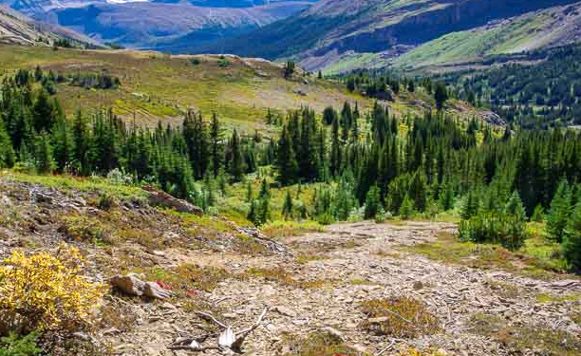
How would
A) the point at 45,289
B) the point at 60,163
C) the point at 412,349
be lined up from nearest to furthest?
the point at 45,289 → the point at 412,349 → the point at 60,163

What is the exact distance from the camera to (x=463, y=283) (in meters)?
22.3

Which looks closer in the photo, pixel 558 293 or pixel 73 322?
pixel 73 322

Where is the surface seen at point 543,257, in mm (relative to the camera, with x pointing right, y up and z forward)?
(16153, -5069, 29260)

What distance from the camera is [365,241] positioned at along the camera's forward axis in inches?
1405

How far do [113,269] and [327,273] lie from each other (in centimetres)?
1102

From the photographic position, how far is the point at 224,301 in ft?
53.5

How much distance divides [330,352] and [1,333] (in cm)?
839

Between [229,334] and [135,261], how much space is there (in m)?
6.81

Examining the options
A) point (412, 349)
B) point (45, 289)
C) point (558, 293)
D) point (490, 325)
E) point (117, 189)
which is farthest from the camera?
point (117, 189)

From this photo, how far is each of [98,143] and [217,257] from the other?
58.2 meters

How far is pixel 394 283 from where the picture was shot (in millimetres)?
21619

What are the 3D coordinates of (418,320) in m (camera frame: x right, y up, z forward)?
(4.52, -5.06, 16.13)

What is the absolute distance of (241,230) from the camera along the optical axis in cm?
2950

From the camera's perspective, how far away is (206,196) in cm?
6088

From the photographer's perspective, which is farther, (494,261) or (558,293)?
(494,261)

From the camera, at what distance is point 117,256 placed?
17780 millimetres

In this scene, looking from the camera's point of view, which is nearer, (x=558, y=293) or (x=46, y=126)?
(x=558, y=293)

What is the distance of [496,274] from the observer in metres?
24.8

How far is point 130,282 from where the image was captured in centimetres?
1403

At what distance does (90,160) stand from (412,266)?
60876mm

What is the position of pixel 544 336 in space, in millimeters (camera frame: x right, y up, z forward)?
(8320, -5194, 15160)

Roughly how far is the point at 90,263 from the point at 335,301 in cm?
962
